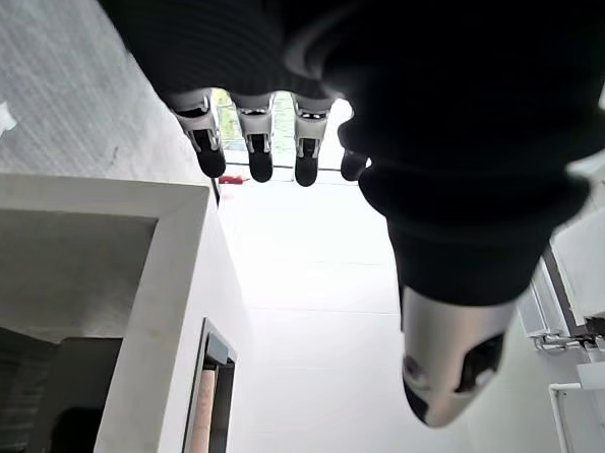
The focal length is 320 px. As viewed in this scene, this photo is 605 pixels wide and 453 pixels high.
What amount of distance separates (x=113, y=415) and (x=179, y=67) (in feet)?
1.059

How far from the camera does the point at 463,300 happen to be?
0.223ft

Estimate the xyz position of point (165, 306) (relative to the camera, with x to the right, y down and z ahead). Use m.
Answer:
(-0.145, 0.085, 0.338)

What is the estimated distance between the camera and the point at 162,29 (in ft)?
0.222

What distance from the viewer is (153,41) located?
7.1 centimetres

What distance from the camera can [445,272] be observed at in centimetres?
6.5

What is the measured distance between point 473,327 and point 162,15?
91 millimetres

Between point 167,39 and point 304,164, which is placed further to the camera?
point 304,164

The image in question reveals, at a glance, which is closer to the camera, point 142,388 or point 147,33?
point 147,33

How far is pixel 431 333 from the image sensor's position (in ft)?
0.245

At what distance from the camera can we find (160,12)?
0.211ft

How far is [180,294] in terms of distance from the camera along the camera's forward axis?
34.7cm

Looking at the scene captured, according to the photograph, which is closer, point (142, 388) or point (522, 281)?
point (522, 281)

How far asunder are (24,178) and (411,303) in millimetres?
500

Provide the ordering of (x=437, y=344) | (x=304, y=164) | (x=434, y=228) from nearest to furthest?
(x=434, y=228) < (x=437, y=344) < (x=304, y=164)

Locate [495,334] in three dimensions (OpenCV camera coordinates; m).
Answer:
(0.047, 0.026, 0.074)

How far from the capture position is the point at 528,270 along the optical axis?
0.218 ft

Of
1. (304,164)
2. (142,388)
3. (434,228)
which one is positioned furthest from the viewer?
(142,388)

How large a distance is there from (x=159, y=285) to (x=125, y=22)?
32.0cm

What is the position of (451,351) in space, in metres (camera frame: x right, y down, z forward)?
(0.037, 0.031, 0.075)

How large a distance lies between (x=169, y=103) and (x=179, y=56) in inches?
1.35

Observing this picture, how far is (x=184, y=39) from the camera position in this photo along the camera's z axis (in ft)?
0.229
